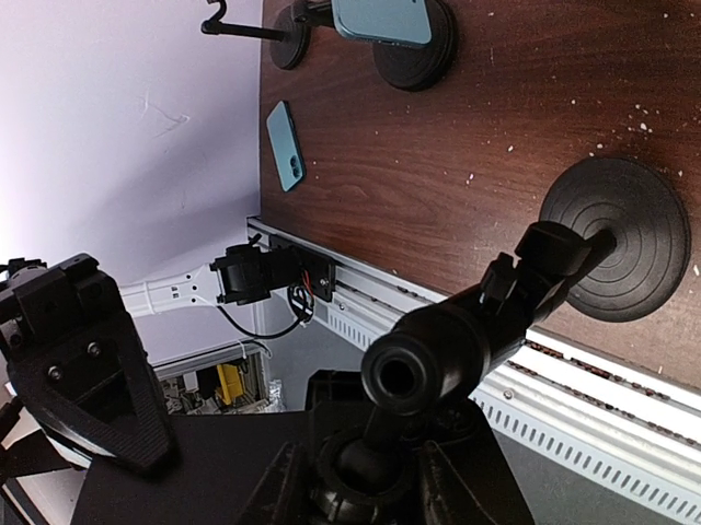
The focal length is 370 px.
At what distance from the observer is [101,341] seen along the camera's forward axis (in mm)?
132

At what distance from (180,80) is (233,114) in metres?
0.131

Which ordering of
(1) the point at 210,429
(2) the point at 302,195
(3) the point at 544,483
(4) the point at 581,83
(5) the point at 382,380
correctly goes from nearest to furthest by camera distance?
(5) the point at 382,380 → (1) the point at 210,429 → (4) the point at 581,83 → (3) the point at 544,483 → (2) the point at 302,195

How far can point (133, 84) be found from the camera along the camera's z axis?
542 mm

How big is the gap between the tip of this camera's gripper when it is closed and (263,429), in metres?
0.044

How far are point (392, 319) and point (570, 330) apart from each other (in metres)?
0.227

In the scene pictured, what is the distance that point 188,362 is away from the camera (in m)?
0.744

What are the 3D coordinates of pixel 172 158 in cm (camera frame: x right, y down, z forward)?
(-35.1, -19.4, 63.5)

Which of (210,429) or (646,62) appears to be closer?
(210,429)

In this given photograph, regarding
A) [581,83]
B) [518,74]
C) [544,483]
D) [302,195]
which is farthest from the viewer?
[302,195]

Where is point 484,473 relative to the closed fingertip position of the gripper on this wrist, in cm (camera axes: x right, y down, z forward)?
(3.8, 1.1, 0.4)

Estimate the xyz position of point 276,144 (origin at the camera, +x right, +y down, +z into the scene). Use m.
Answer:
(-0.136, -0.197, 0.609)

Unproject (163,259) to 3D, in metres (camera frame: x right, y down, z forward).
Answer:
(-0.387, 0.001, 0.682)

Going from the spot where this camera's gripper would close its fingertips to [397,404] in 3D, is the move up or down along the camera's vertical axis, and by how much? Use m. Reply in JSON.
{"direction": "up", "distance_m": 0.025}

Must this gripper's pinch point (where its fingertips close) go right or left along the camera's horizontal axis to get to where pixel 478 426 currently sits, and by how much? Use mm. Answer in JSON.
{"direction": "right", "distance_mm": 39}

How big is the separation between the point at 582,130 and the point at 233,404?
1.081m

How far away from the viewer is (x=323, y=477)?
0.078m

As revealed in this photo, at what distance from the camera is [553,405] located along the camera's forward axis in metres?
0.299

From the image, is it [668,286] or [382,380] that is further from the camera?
[668,286]

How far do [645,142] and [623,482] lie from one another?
0.299 meters

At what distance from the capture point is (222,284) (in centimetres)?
51.0

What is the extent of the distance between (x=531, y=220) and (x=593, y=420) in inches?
7.59

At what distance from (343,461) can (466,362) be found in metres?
0.038

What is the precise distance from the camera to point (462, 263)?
36.7cm

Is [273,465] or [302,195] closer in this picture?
[273,465]

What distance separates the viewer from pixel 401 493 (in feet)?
0.248

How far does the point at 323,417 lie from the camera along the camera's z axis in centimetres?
10.8
